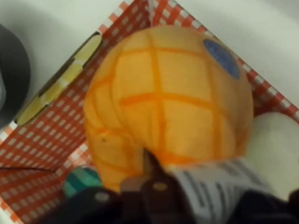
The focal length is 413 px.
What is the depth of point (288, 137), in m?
0.241
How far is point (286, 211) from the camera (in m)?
0.111
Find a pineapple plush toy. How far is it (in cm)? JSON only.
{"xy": [176, 99], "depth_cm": 13.7}
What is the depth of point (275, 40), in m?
0.353
